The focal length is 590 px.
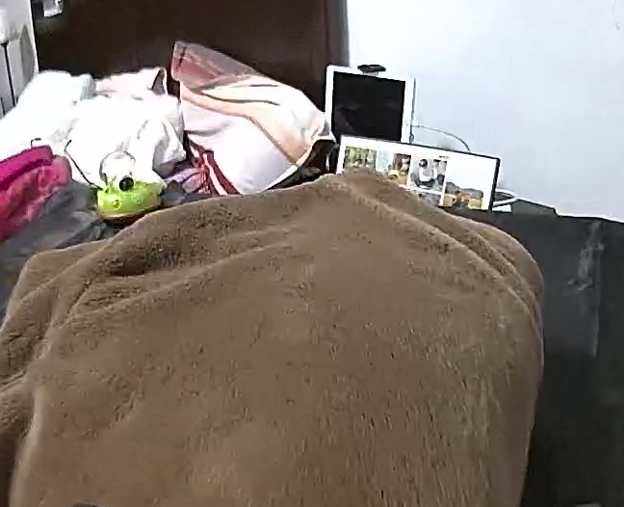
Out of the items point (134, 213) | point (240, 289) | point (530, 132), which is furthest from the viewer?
point (530, 132)

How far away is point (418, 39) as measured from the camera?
1158 mm

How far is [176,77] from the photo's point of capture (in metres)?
1.542

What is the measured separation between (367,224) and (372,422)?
107 mm

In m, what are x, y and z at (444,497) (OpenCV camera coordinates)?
(0.036, 0.066, 0.149)

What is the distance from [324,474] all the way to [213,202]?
168 mm

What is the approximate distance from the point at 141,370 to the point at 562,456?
0.204 m

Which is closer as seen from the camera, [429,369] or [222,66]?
[429,369]

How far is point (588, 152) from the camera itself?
0.987 metres

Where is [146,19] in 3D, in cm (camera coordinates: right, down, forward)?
(-51.4, -74.3, 171.1)

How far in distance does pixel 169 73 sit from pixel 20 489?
5.174 feet

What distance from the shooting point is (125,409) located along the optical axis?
19.3 centimetres

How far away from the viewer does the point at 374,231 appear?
0.830 feet

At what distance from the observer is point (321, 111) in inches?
47.94

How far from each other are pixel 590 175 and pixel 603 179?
0.025 meters

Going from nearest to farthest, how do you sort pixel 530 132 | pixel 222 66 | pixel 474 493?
pixel 474 493
pixel 530 132
pixel 222 66

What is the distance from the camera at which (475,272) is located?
235 millimetres

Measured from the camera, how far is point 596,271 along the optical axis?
42.8cm

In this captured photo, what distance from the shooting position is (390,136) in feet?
3.467

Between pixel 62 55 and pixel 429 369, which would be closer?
pixel 429 369

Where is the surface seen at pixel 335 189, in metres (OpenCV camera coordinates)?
(0.011, -0.031, 0.288)

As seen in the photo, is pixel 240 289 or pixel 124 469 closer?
pixel 124 469

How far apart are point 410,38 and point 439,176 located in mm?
414
